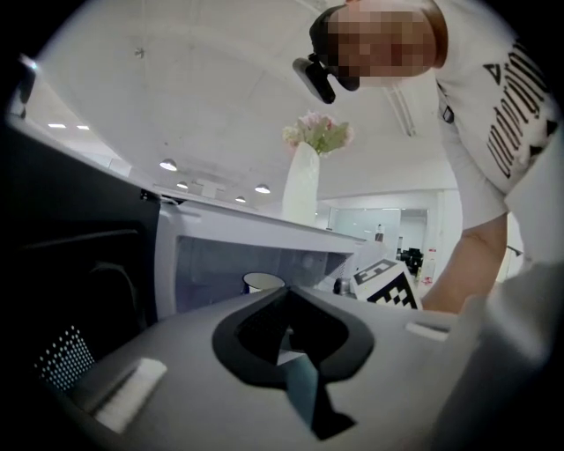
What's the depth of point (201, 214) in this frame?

0.103 metres, roughly.

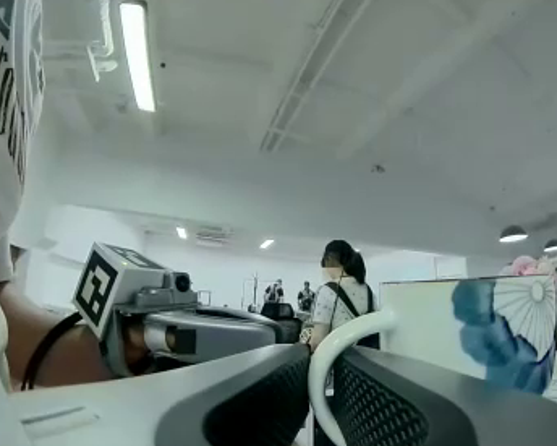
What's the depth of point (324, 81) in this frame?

2.620 metres, roughly.

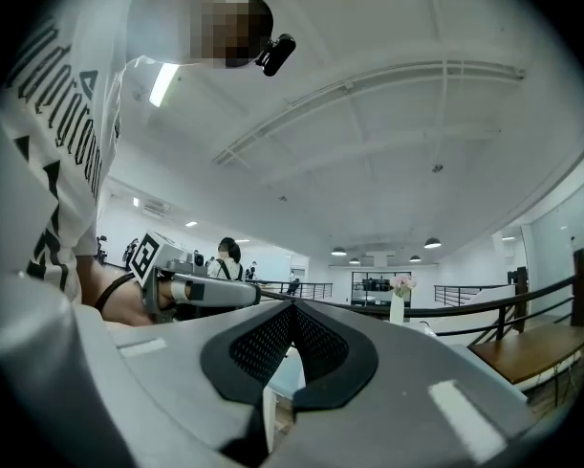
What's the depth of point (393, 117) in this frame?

1.604 metres, roughly.

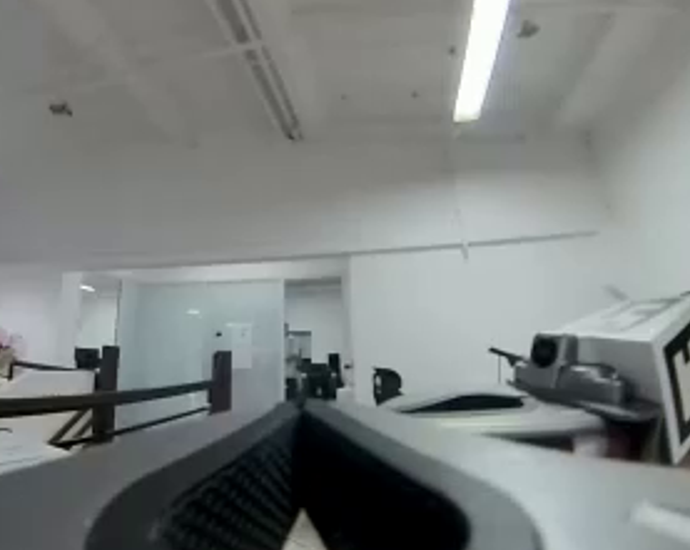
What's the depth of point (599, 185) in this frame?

3.361 metres, roughly.

